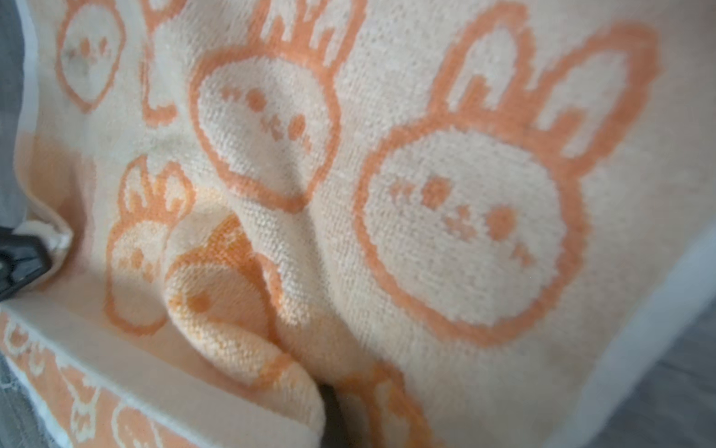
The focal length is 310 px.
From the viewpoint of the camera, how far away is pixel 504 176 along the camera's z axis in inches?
2.79

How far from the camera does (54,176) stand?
0.129m

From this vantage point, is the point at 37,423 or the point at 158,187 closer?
the point at 158,187

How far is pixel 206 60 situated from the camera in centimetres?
8.4

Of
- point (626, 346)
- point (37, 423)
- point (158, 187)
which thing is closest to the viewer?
point (626, 346)

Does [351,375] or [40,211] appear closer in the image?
[351,375]

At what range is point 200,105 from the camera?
0.084 metres

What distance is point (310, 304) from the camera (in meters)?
0.084

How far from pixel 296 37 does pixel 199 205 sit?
5.7 cm

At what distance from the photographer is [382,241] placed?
78 mm

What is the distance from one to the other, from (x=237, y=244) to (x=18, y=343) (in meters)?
0.149

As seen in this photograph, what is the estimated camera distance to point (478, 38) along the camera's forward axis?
0.070m

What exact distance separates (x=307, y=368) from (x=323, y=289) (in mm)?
22

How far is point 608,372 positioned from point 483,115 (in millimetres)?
57

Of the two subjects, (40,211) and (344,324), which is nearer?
(344,324)

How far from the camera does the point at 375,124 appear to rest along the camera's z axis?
77 mm

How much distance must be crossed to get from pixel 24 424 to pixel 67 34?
0.237 meters

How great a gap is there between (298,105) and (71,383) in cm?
15.6

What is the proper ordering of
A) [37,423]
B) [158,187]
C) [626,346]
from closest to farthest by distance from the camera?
[626,346]
[158,187]
[37,423]

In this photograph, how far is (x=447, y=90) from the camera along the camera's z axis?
0.238 ft

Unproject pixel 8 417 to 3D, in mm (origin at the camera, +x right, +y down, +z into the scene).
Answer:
(-252, 132, 184)

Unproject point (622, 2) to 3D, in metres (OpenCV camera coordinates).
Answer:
(0.047, -0.037, 0.064)

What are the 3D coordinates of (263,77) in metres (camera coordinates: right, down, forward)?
(-0.027, -0.039, 0.085)
